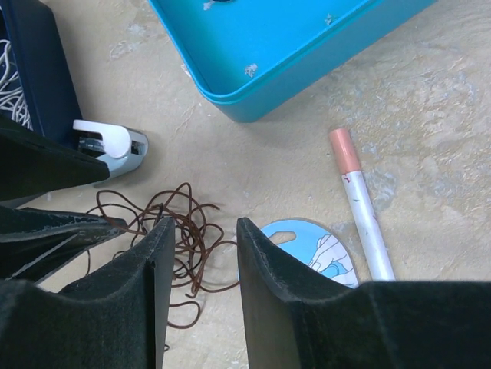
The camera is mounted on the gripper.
Seen from the wrist camera, if the arm fetches the marker at x=347, y=163 and brings it back to the gripper's starting point, is the trip out a move to the left?
No
Viewing the camera frame correctly, on which side of the gripper is the marker at x=347, y=163, right or left?
Right
